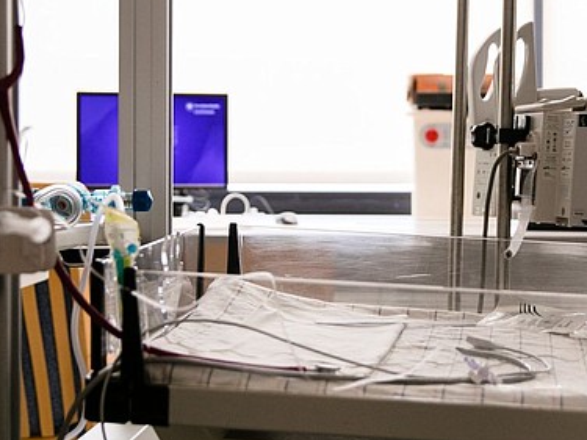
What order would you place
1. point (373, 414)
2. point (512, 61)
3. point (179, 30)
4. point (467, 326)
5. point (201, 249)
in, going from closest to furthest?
point (373, 414) → point (467, 326) → point (201, 249) → point (512, 61) → point (179, 30)

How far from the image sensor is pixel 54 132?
4356 mm

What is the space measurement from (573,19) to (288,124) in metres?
1.20

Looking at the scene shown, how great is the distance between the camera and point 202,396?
1180 mm

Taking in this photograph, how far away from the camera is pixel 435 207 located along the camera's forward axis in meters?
3.76

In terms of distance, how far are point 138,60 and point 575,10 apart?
8.26ft

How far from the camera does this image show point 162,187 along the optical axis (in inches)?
82.4

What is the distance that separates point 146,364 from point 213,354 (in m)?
0.07

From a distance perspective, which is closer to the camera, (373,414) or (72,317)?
(373,414)

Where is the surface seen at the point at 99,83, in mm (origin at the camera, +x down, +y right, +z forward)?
(-532, -751, 4289)

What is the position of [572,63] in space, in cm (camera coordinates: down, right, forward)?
(-61, 109, 412)

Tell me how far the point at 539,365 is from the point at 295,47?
3.13 m

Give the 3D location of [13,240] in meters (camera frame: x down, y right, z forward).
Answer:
(0.02, -0.29, 1.16)

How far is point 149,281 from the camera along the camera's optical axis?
1258 mm

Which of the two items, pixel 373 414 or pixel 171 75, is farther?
pixel 171 75

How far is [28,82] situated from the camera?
4363 mm

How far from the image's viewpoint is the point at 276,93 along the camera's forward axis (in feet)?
14.0

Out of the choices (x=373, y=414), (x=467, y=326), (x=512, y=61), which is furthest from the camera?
(x=512, y=61)

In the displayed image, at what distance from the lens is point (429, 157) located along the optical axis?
370cm

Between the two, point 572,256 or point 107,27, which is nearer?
point 572,256

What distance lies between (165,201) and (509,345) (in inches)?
37.7

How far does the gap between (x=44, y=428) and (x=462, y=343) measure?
254 cm

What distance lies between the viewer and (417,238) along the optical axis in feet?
5.70
